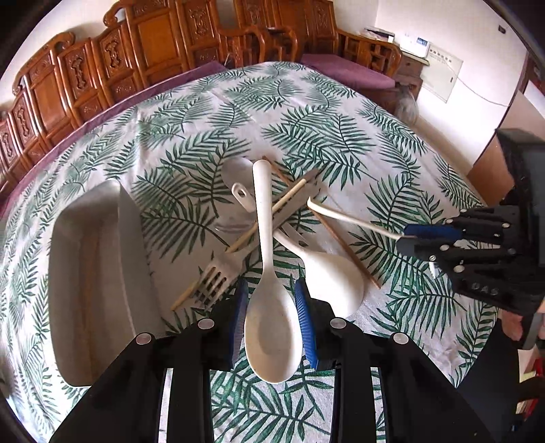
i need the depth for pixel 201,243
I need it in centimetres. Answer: Approximately 20.2 centimetres.
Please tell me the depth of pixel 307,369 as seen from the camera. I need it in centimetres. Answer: About 14.5 centimetres from the camera.
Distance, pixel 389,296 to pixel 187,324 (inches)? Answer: My estimate is 7.5 inches.
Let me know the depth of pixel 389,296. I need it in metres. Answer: Looks like 0.174 metres.
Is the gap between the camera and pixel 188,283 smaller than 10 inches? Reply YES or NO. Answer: YES.
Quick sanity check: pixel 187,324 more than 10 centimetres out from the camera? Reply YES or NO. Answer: YES.
